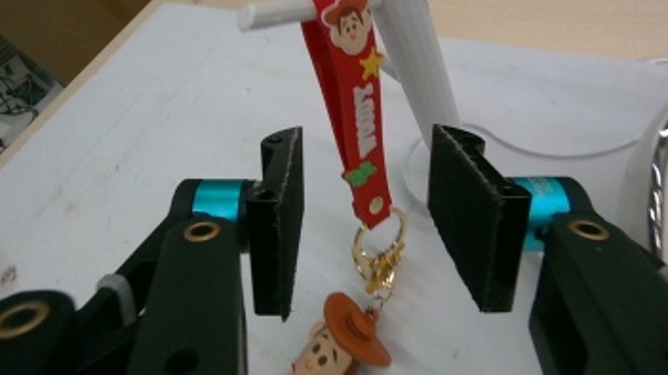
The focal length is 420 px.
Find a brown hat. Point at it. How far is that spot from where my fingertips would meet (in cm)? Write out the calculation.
Where the fingertips would meet: at (357, 170), depth ≈ 11.2 cm
Brown hat: at (351, 322), depth ≈ 18.9 cm
Ahead = object depth - fingertip depth = 18.9 - 11.2 = 7.7 cm
Right of the fingertips ≈ 0.3 cm
Down from the fingertips ≈ 7.4 cm
Distance = √(ahead² + right² + down²) = √(7.7² + 0.3² + 7.4²) = 10.7 cm
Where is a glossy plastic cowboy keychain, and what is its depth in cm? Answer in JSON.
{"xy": [343, 347], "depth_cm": 18.2}
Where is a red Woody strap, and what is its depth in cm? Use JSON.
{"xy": [341, 39], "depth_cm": 12.2}
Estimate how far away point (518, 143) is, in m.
0.229
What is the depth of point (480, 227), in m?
0.078
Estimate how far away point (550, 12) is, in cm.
30.7
